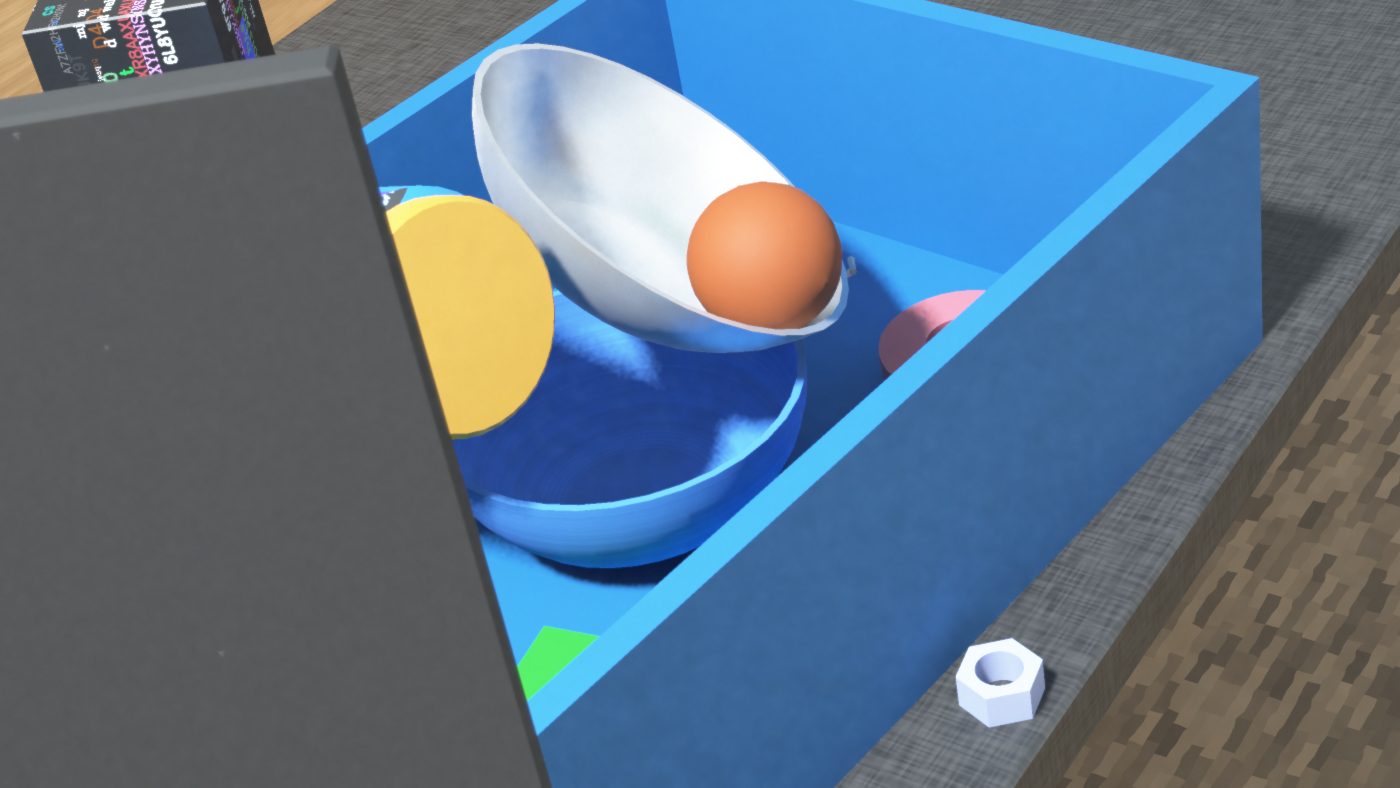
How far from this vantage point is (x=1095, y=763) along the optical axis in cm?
155.9

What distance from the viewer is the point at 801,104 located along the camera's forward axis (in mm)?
969

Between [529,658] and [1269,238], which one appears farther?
[1269,238]

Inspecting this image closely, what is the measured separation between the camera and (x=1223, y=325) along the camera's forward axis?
2.794 feet

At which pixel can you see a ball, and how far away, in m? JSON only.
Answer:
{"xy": [764, 256], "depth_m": 0.780}

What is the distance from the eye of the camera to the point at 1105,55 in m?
0.843

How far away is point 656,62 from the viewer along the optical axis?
3.275 feet

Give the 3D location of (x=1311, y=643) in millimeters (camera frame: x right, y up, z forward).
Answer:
(446, -182, 1618)

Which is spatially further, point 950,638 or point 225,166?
point 950,638

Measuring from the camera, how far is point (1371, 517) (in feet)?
5.624

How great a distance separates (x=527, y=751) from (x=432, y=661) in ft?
0.087

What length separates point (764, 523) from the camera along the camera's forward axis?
2.150 ft

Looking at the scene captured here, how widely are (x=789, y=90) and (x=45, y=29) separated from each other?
318mm

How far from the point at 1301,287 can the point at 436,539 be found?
24.57 inches

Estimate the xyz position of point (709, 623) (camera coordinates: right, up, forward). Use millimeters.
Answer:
(3, -67, 647)

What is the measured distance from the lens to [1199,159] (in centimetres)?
79.5

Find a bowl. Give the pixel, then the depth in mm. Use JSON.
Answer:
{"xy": [633, 445], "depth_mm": 882}

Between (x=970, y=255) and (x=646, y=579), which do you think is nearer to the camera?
(x=646, y=579)

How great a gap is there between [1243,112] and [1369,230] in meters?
0.150
